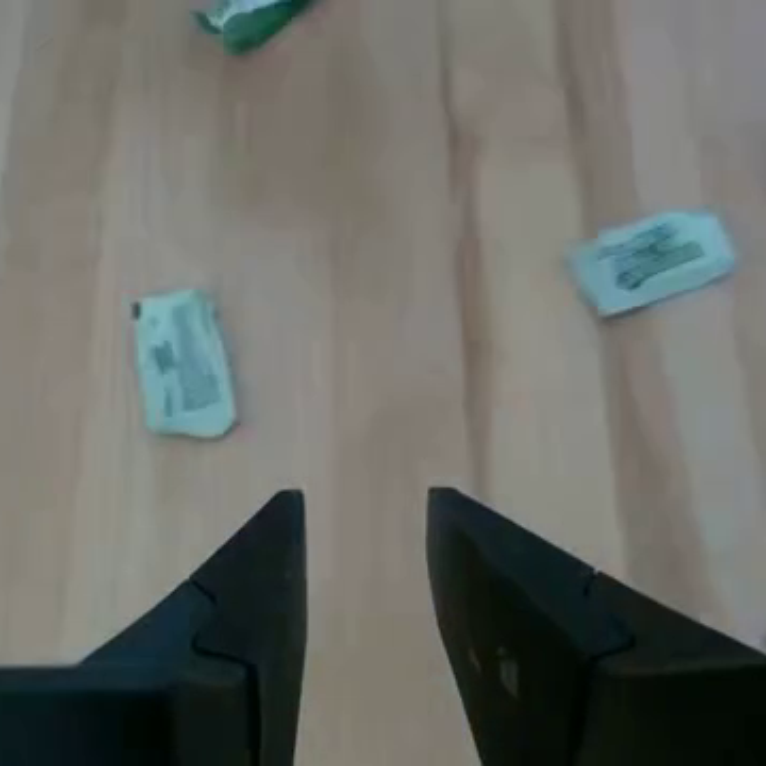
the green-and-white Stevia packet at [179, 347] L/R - left
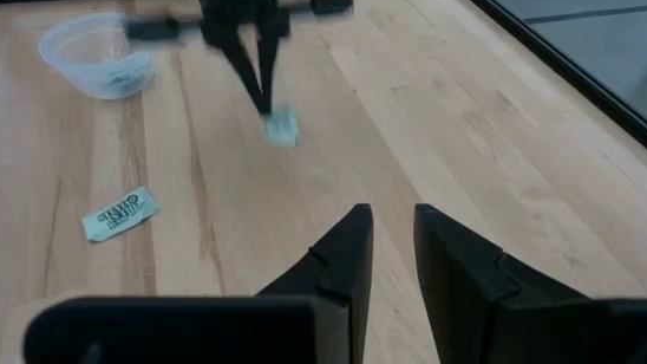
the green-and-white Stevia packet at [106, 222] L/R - left
